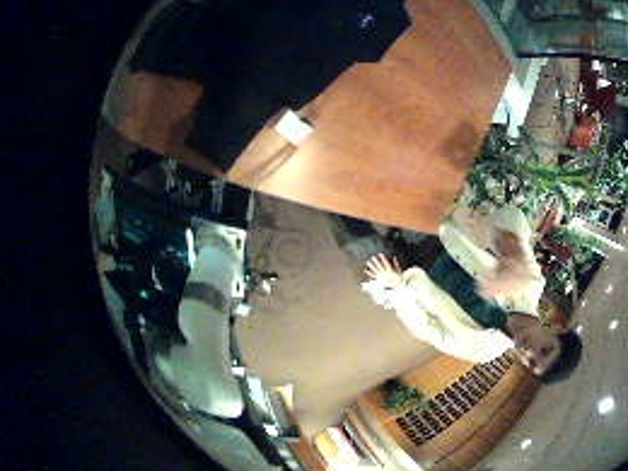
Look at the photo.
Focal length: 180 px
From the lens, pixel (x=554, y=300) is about 89.8 inches away.
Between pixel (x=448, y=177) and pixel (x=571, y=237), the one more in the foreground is pixel (x=448, y=177).
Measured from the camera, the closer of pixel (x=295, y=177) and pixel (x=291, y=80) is pixel (x=291, y=80).
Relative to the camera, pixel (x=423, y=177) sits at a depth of 13.4 inches.
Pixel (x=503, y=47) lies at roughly 8.5 inches from the camera.
